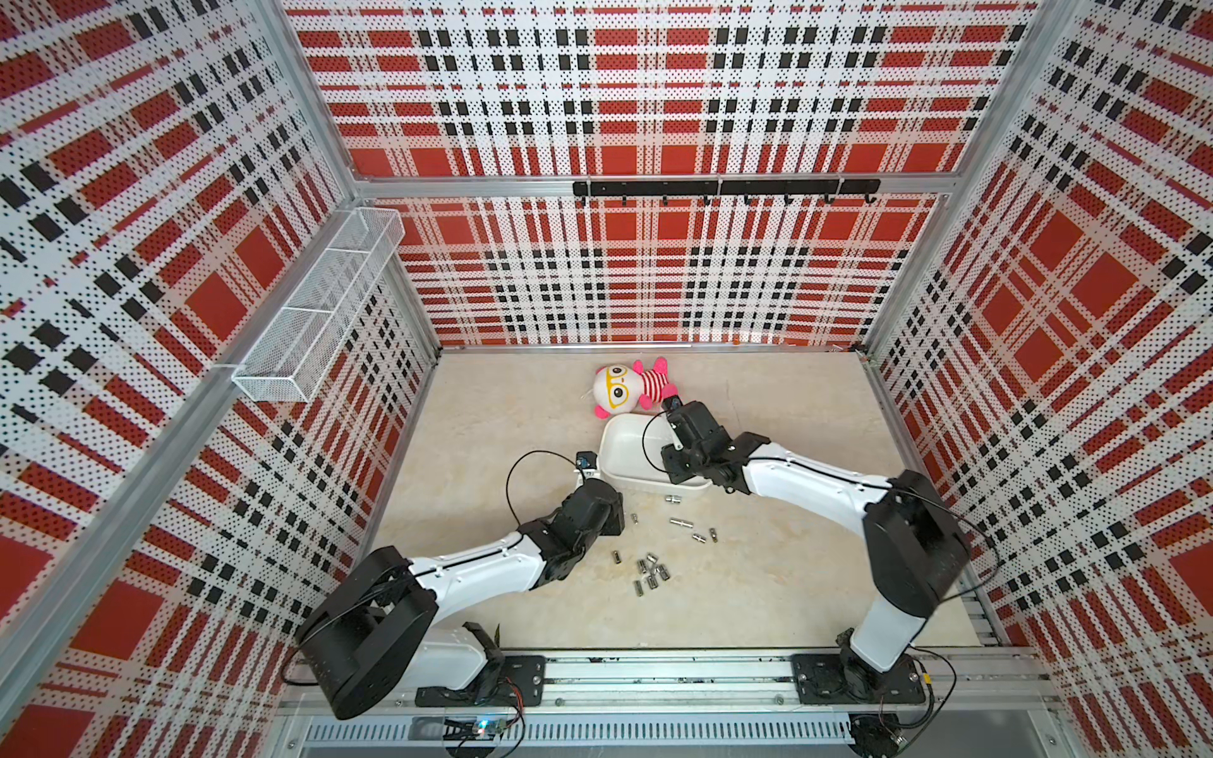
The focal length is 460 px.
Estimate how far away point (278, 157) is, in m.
0.74
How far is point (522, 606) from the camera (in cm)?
82.9
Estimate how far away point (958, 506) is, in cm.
96.0
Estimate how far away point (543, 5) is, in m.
0.71
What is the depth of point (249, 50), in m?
0.69
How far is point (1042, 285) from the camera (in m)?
0.75
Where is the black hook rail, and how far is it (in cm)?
(624, 189), 89.6 cm
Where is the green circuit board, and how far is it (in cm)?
(455, 727), 73.4 cm
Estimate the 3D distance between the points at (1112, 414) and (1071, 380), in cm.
7.8
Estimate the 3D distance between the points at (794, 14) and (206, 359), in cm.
98.9
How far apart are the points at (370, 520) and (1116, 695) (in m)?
1.29
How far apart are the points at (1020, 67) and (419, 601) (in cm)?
115.9
